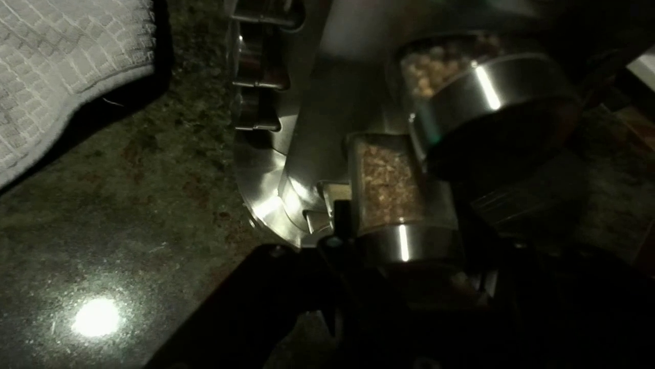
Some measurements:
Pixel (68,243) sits 11.4 inches from the camera.
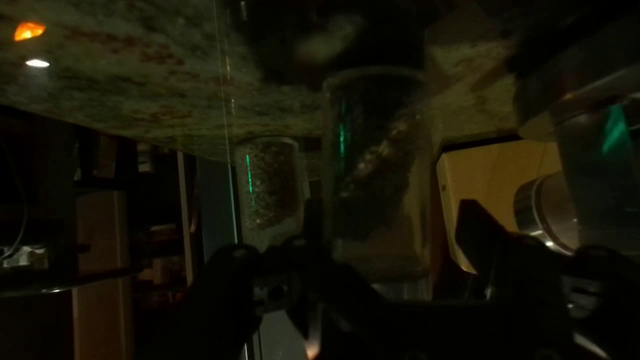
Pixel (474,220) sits 5.4 inches from the camera.
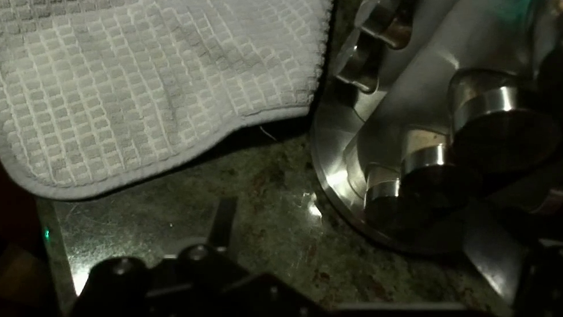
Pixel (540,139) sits 7.4 inches from the camera.
